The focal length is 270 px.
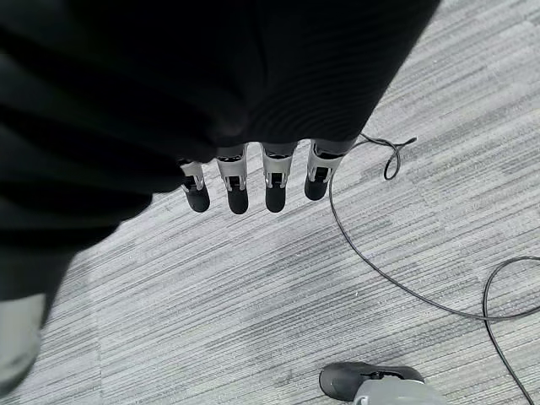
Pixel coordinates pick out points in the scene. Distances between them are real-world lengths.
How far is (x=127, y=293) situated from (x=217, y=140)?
807mm

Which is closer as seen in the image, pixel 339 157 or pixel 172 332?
pixel 339 157

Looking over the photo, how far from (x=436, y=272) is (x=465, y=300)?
7.1 centimetres

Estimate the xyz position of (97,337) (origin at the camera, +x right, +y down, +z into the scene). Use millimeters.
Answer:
(-448, 341, 754)

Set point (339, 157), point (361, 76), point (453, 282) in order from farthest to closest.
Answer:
1. point (453, 282)
2. point (339, 157)
3. point (361, 76)

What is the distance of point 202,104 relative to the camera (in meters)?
0.059

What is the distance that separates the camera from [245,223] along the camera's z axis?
709 millimetres

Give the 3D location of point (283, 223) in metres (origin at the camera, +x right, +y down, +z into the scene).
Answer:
(0.069, 0.019, 0.680)

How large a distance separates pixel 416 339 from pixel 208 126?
645mm

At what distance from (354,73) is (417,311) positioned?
62.9cm

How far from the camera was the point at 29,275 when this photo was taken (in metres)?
0.073

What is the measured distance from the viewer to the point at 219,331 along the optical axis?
2.150ft

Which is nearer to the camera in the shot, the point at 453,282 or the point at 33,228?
the point at 33,228

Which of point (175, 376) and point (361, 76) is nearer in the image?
point (361, 76)

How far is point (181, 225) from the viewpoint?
2.508 ft

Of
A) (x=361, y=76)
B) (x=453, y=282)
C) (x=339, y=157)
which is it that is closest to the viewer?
(x=361, y=76)

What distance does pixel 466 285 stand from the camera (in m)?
0.548

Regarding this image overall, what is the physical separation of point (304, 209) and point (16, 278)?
630 millimetres

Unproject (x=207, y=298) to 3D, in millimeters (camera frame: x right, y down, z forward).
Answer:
(-126, 212, 687)

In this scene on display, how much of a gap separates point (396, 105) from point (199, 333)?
766 mm

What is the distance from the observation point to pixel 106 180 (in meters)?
0.061

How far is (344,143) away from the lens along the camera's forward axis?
0.100 m

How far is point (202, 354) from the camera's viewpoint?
652 millimetres
